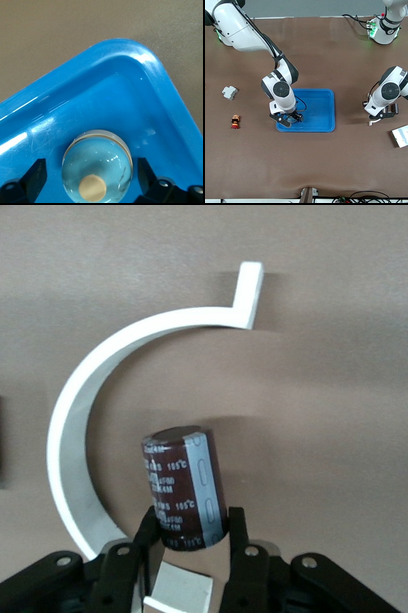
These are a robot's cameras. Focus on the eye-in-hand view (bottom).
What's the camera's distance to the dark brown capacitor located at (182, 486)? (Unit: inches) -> 4.9in
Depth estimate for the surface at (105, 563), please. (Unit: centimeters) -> 11.1cm
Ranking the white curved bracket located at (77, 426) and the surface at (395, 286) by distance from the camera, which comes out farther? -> the white curved bracket located at (77, 426)
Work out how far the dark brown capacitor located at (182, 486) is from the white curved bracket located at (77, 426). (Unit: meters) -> 0.077m
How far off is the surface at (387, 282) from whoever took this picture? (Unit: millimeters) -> 137mm
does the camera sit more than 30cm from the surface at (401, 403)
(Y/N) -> N
